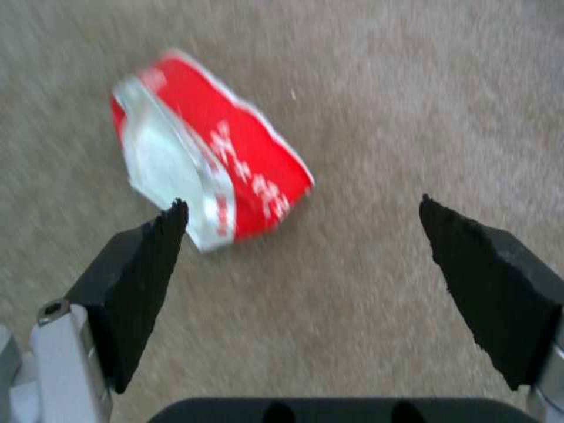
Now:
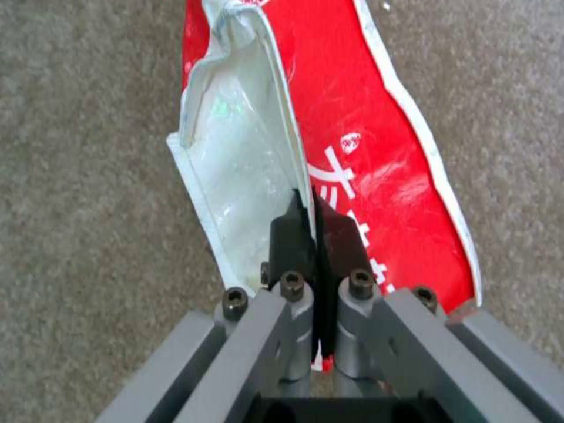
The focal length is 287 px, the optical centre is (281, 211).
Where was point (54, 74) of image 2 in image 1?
[109, 142]
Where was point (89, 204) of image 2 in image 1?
[127, 209]
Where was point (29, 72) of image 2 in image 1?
[95, 142]
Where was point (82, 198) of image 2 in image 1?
[123, 206]
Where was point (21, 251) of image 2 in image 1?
[90, 234]
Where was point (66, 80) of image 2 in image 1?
[115, 145]
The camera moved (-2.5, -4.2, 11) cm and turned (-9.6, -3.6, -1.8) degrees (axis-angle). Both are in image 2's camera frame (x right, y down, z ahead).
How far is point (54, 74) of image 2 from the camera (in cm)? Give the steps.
Same point in image 1: (109, 142)
Lens distortion: small, but non-square pixels can throw off triangulation
Estimated depth ≈ 13.3 cm
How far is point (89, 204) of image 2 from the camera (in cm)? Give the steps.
Same point in image 1: (127, 209)
Lens distortion: small
With the camera's turn undone = (127, 209) rotated by (9.6, 3.6, 1.8) degrees = (148, 157)
Shift in x = 148 − 89 = 59 px
Pixels from centre = 148 − 281 = -133 px
Depth = (focal length × move right − pixels from centre × move ahead) ÷ shift = (287 × (-2.5) − (-133) × 11) ÷ 59 = (-717.5 − (-1463)) ÷ 59 = 745.5 ÷ 59 = 12.6 cm
